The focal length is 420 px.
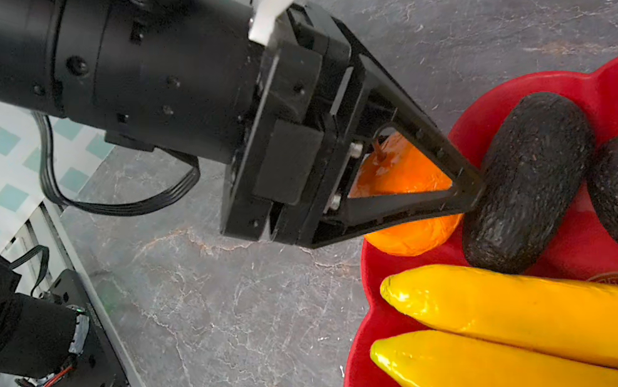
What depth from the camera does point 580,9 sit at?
0.920ft

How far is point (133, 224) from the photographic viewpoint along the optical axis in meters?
0.511

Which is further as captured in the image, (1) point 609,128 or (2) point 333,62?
(1) point 609,128

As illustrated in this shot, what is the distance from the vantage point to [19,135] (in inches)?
25.81

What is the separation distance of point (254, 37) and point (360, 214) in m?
0.071

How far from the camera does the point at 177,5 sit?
0.460ft

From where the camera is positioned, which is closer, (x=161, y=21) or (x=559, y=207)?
(x=161, y=21)

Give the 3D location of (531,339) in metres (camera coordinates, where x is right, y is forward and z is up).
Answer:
(0.099, 0.173, -0.060)

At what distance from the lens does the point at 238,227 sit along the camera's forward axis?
0.147 metres

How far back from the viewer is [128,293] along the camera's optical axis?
451 mm

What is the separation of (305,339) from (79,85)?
0.690ft

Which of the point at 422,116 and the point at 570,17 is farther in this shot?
the point at 570,17

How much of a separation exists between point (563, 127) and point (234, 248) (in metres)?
0.282

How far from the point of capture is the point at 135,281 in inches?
17.84

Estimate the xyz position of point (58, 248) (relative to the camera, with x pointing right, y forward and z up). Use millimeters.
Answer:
(-312, 592, -65)

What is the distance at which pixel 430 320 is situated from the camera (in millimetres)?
193

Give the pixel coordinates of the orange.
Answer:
[406, 234]

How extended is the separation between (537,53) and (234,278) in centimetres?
29.1
